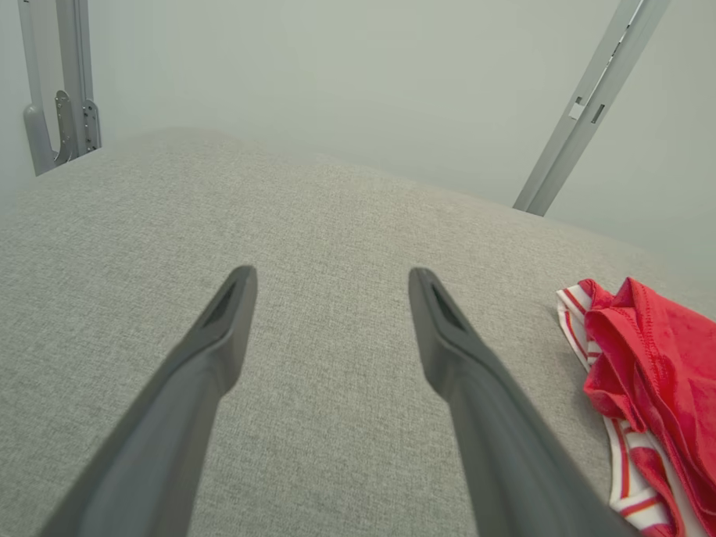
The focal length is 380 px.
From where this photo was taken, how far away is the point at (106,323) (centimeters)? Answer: 20.1 centimeters
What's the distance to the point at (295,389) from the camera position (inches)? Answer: 8.1 inches
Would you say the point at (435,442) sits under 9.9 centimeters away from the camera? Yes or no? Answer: No
